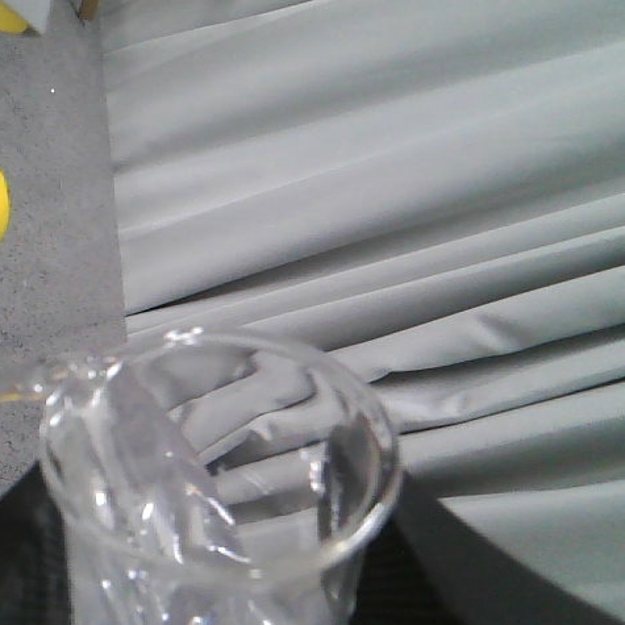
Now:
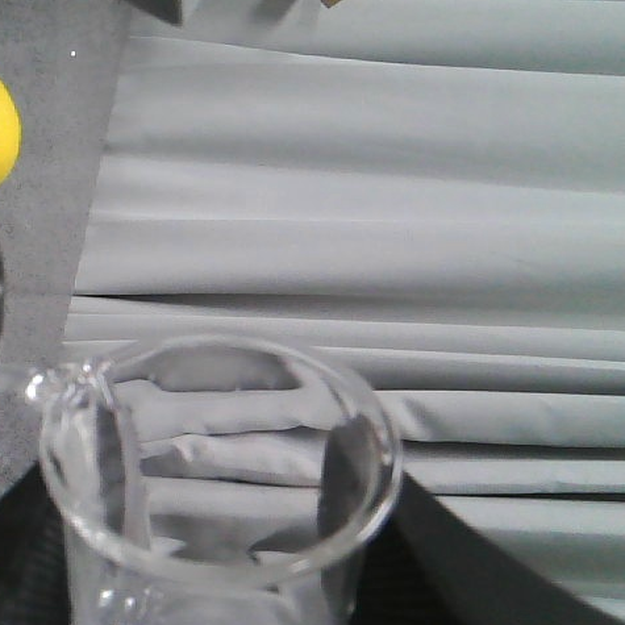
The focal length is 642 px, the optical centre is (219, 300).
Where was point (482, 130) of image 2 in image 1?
[478, 20]
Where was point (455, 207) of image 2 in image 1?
[475, 107]
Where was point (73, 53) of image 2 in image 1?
[52, 90]
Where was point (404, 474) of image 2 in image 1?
on the gripper
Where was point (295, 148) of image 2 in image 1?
[294, 104]
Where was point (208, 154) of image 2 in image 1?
[212, 140]
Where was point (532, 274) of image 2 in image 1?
[574, 148]
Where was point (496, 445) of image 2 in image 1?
[588, 334]
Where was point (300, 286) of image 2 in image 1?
[339, 238]
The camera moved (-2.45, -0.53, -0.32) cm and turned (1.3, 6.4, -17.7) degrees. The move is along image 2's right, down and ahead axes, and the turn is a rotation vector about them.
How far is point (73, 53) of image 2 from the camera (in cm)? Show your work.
Same point in image 1: (52, 90)
Lens distortion: small
Corrected for the turn = (52, 90) rotated by (-1.3, -6.4, 17.7) degrees = (48, 47)
Disparity in x = 48 - 73 = -25 px
Pixels from centre = 48 - 219 = -171 px
Depth = (focal length · move right - pixels from centre · move ahead) / disparity = (642 · (-2.45) - (-171) · (-0.32)) / (-25) = (-1572.9 - 54.72) / (-25) = -1627.62 / (-25) = 65.1 cm
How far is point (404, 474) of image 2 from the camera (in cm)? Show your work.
Same point in image 1: it moves with the camera, so can't triangulate
Depth by eye ≈ 9.9 cm
